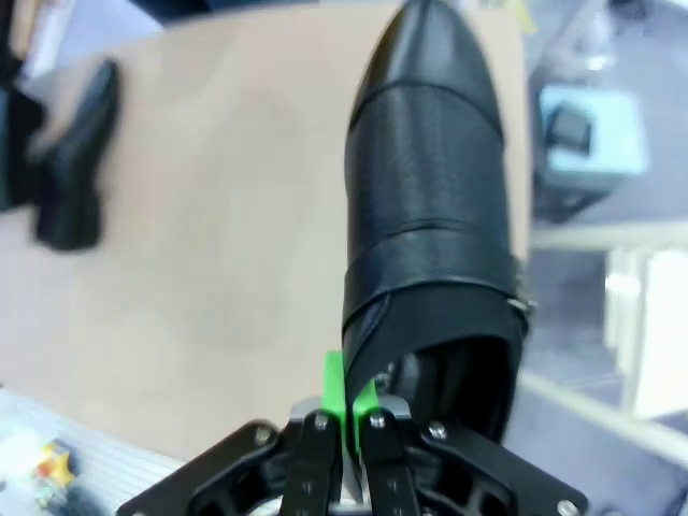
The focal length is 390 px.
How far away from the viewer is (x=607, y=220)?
3.472ft

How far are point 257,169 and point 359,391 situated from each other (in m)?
0.327

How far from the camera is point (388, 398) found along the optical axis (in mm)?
125

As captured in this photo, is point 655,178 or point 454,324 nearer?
point 454,324

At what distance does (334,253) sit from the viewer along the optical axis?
1.279ft

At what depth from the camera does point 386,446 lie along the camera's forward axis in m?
0.094

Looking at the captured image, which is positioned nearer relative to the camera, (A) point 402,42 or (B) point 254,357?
(A) point 402,42

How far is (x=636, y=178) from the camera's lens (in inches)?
40.20

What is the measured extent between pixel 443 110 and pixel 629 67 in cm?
143.3

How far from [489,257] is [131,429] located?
21.36 inches

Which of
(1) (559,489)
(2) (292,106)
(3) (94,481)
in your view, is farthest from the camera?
(3) (94,481)

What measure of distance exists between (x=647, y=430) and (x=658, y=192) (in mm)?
904

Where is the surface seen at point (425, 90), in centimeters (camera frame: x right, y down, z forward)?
(3.3, -7.1, 14.6)

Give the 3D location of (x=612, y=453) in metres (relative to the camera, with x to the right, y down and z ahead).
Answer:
(1.049, 0.731, 1.139)

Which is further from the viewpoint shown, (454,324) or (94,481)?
(94,481)

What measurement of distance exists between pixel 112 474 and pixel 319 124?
82.1cm

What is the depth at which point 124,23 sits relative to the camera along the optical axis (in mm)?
1176

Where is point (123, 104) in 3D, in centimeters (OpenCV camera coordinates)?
(-28.9, -21.1, 42.3)

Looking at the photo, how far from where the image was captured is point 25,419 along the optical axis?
28.18 inches

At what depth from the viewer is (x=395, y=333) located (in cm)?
11.4

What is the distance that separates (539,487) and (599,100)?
926mm

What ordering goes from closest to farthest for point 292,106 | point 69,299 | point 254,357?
point 292,106, point 254,357, point 69,299

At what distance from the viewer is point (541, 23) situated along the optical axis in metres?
1.029
